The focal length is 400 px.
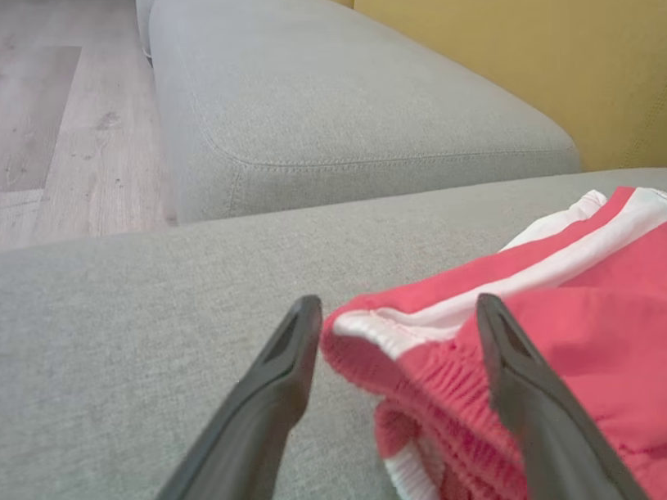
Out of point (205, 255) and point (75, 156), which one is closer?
point (205, 255)

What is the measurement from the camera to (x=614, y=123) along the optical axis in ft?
1.90

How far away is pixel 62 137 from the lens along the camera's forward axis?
3.800 feet

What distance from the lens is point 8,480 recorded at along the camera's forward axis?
127 millimetres

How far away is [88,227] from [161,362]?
0.81 m

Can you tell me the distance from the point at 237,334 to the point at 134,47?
207.0cm

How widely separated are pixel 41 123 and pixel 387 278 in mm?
1351

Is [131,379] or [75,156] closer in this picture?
[131,379]

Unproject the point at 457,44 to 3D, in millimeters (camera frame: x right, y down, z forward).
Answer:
(281, -467, 897)

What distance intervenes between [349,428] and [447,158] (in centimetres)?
40.7

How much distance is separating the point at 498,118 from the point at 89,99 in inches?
51.93

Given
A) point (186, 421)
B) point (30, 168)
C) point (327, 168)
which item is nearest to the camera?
point (186, 421)

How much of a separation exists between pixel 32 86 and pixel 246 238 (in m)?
1.58

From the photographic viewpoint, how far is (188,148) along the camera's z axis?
19.87 inches

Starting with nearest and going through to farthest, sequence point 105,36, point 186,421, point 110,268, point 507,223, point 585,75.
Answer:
1. point 186,421
2. point 110,268
3. point 507,223
4. point 585,75
5. point 105,36

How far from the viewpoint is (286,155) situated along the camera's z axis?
43.0 centimetres

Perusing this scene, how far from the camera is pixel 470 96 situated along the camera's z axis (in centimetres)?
58.7

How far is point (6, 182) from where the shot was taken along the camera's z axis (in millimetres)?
967

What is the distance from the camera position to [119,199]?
3.125 ft

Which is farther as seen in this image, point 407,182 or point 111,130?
point 111,130

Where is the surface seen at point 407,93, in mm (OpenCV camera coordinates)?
(101, -213, 549)

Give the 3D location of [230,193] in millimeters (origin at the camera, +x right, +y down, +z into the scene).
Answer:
(-102, -56, 430)

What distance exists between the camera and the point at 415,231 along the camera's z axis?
257 mm
